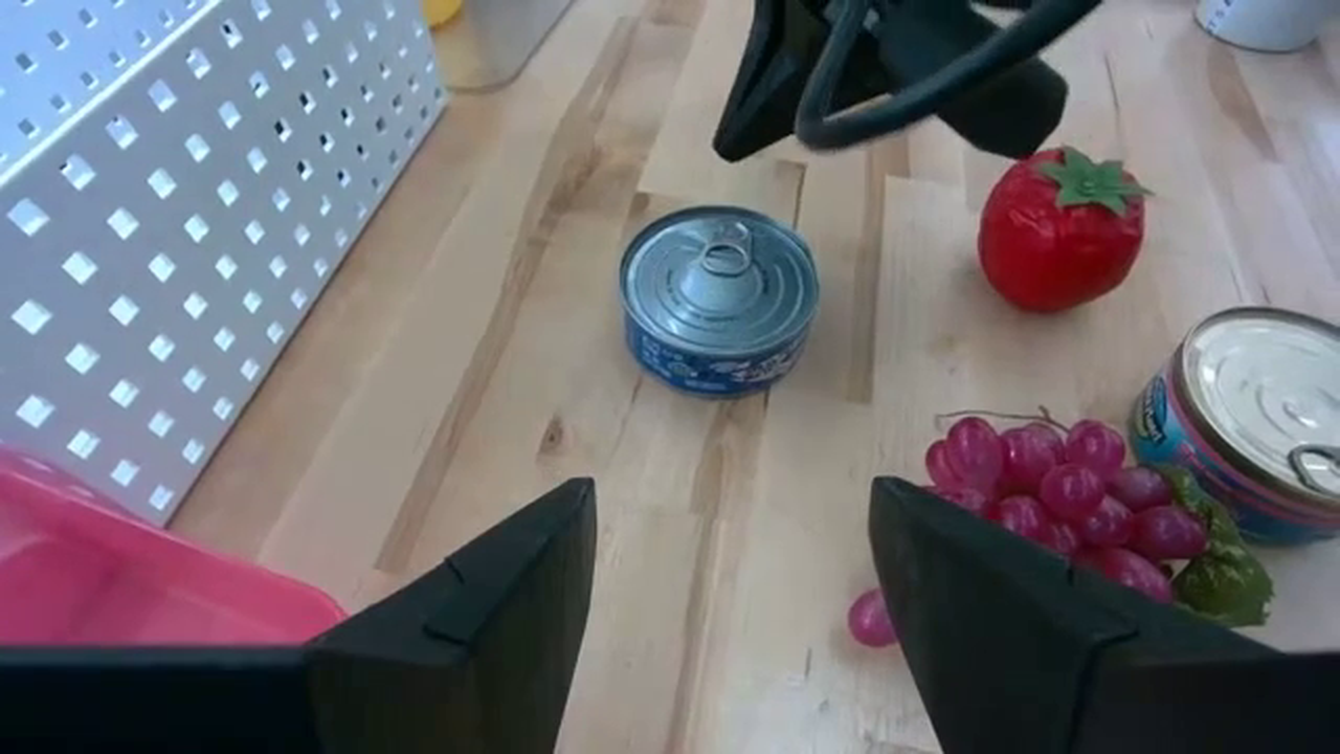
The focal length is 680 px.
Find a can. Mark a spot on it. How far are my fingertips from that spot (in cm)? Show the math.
Where the fingertips would meet: pixel (738, 501), depth: about 11.0 cm
Can: pixel (719, 281), depth: about 27.7 cm
Forward = object depth - fingertip depth = 27.7 - 11.0 = 16.7 cm
Right of the fingertips: about 0.8 cm
Down from the fingertips: about -6.0 cm
Distance = sqrt(forward^2 + right^2 + down^2) = sqrt(16.7^2 + 0.8^2 + (-6.0)^2) = 17.8 cm
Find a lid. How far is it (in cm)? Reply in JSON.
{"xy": [1263, 352], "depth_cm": 25.6}
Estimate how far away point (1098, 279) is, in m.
0.285
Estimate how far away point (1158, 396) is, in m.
0.262
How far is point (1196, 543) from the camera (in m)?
0.210
